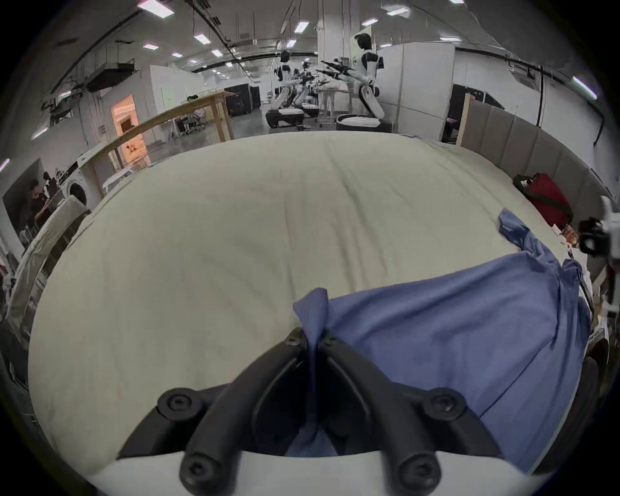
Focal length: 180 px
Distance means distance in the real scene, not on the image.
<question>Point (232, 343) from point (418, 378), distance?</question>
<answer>approximately 16.1 cm</answer>
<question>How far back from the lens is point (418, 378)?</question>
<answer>approximately 11.3 cm</answer>
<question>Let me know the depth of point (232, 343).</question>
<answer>approximately 13.0 cm</answer>
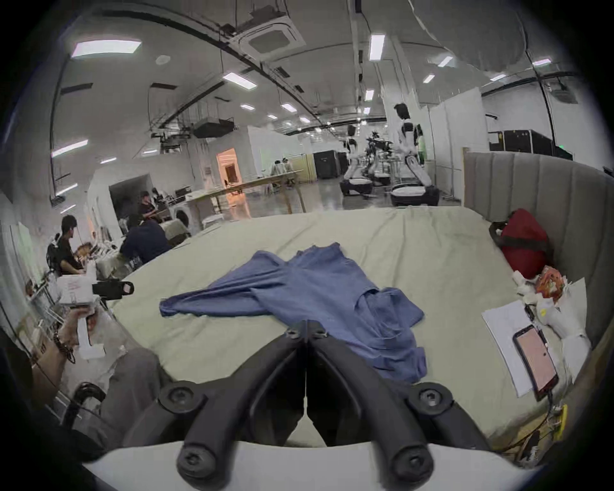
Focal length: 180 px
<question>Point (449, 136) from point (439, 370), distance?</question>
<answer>approximately 358.5 cm</answer>
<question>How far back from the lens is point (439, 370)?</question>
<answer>approximately 19.7 cm</answer>
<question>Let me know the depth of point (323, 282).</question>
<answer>approximately 47.4 cm</answer>
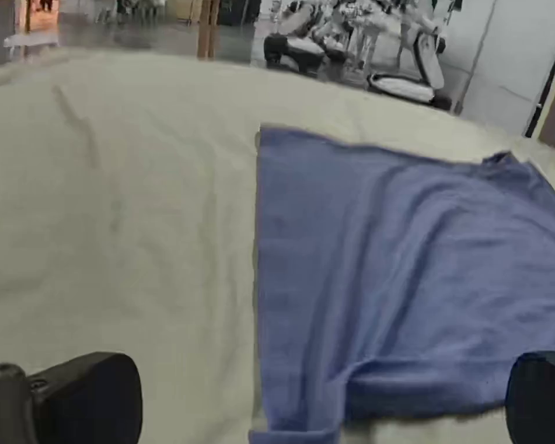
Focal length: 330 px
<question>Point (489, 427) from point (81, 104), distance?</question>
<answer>approximately 70.1 cm</answer>
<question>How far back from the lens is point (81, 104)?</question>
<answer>approximately 51.6 cm</answer>
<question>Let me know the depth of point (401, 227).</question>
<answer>approximately 34.4 cm</answer>
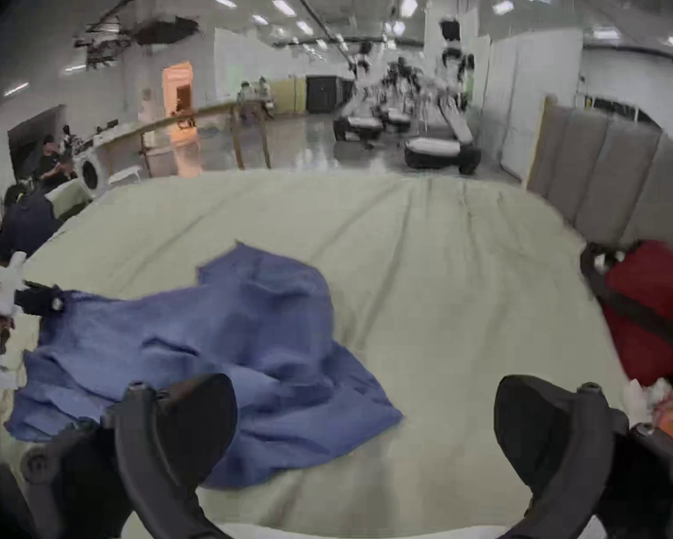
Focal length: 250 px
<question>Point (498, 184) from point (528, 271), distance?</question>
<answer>approximately 50.9 cm</answer>
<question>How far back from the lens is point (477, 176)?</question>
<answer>approximately 215.6 cm</answer>
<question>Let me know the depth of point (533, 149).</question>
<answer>approximately 61.3 cm</answer>
